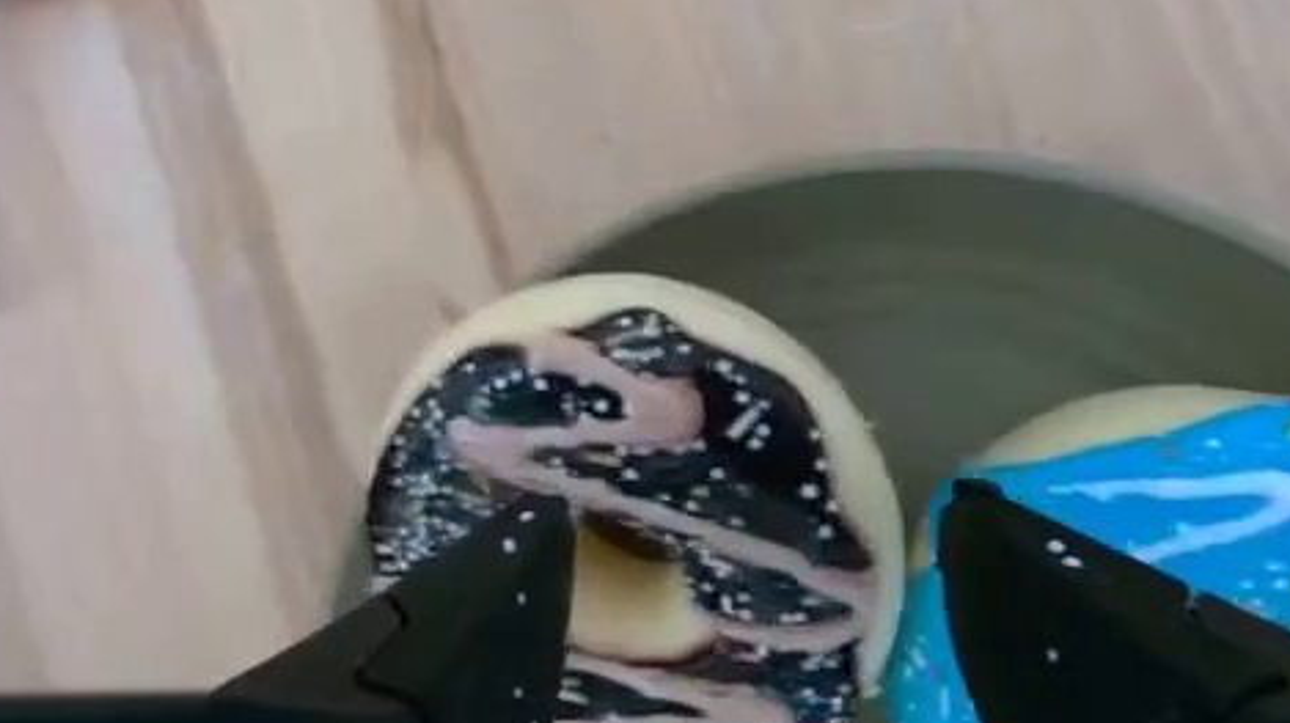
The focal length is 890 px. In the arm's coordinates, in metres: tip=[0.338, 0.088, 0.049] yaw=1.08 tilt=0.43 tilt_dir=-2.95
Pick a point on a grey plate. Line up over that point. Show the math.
Grey plate: pixel (1027, 276)
Going straight down, the gripper lands at: (762, 505)
Error right in the picture ≈ 0.036 m
Error up in the picture ≈ 0.032 m
Picture right, in the arm's axes = (cos(yaw), sin(yaw)) = (cos(1.08), sin(1.08)) = (0.471, 0.882)
Picture up, in the arm's axes = (-sin(yaw), cos(yaw)) = (-0.882, 0.471)
Move = error right × picture right + error up × picture up = 0.036 × (0.471, 0.882) + 0.032 × (-0.882, 0.471) = (-0.011, 0.047) m
Target = tip + move = (0.338, 0.088) + (-0.011, 0.047) = (0.327, 0.135) m
Distance to move = √((-0.011)² + 0.047²) = 0.048 m
Lined up before the move (within 0.02 m)? 0.048 ≥ 0.02, so no
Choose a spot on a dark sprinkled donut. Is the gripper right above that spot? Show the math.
Dark sprinkled donut: pixel (622, 509)
Going straight down, the gripper lands at: (762, 505)
Error right in the picture ≈ -0.017 m
Error up in the picture ≈ -0.001 m
Picture right, in the arm's axes = (cos(yaw), sin(yaw)) = (cos(1.08), sin(1.08)) = (0.471, 0.882)
Picture up, in the arm's axes = (-sin(yaw), cos(yaw)) = (-0.882, 0.471)
Move = error right × picture right + error up × picture up = -0.017 × (0.471, 0.882) + (-0.001) × (-0.882, 0.471) = (-0.007, -0.015) m
Target = tip + move = (0.338, 0.088) + (-0.007, -0.015) = (0.331, 0.073) m
Distance to move = √((-0.007)² + (-0.015)²) = 0.017 m
Lined up (within 0.02 m)? 0.017 < 0.02, so yes
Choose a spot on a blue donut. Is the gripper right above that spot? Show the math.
Blue donut: pixel (1189, 548)
Going straight down, the gripper lands at: (762, 505)
Error right in the picture ≈ 0.053 m
Error up in the picture ≈ -0.007 m
Picture right, in the arm's axes = (cos(yaw), sin(yaw)) = (cos(1.08), sin(1.08)) = (0.471, 0.882)
Picture up, in the arm's axes = (-sin(yaw), cos(yaw)) = (-0.882, 0.471)
Move = error right × picture right + error up × picture up = 0.053 × (0.471, 0.882) + (-0.007) × (-0.882, 0.471) = (0.031, 0.043) m
Target = tip + move = (0.338, 0.088) + (0.031, 0.043) = (0.369, 0.131) m
Distance to move = √(0.031² + 0.043²) = 0.053 m
Lined up (within 0.02 m)? 0.053 ≥ 0.02, so no
